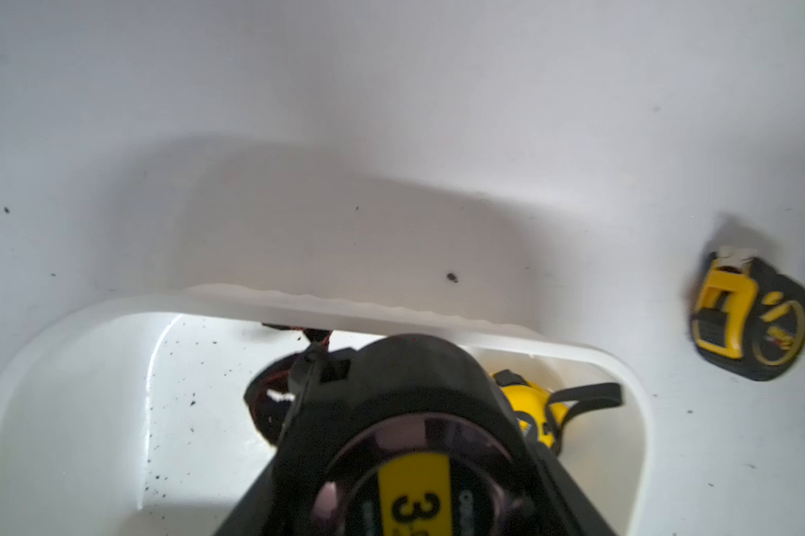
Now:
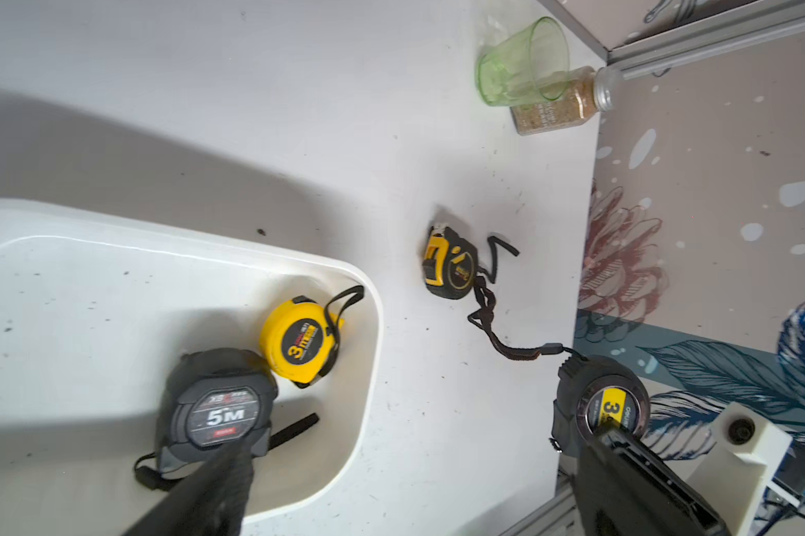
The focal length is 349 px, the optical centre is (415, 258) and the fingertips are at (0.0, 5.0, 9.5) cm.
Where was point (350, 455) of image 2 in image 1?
out of view
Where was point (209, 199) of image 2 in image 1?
[390, 240]
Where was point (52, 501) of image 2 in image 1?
out of view
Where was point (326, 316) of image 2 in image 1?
[546, 409]
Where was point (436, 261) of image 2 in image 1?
[727, 316]
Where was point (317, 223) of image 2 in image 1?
[528, 259]
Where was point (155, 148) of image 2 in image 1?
[328, 180]
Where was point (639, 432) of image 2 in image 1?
out of view
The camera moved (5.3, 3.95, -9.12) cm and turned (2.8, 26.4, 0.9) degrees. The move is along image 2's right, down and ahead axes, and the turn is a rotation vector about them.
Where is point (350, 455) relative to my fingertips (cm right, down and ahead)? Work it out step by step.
In image 1: out of view, so can't triangulate
Estimated depth ~ 26.6 cm
Right of the camera ~ -4.9 cm
Down from the camera ~ 14.1 cm
Offset = (right, down, depth) - fingertips = (-4.9, 14.1, 26.6) - (0.0, 5.0, 9.5) = (-4.9, 9.1, 17.1) cm
Between the fingers? no
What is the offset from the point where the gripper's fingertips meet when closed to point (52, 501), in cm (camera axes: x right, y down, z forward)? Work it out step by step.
In image 1: out of view, so can't triangulate
Estimated depth ~ 19.7 cm
Right of the camera ~ -20.5 cm
Down from the camera ~ 12.9 cm
Offset = (right, down, depth) - fingertips = (-20.5, 12.9, 19.7) - (0.0, 5.0, 9.5) = (-20.5, 7.9, 10.2) cm
Between the fingers? no
